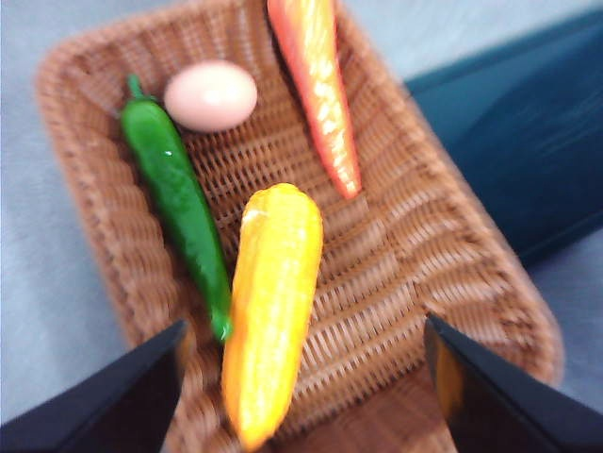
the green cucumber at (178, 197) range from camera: 26 cm
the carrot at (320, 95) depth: 27 cm
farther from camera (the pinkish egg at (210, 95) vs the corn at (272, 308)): The pinkish egg
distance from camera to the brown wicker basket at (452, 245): 25 cm
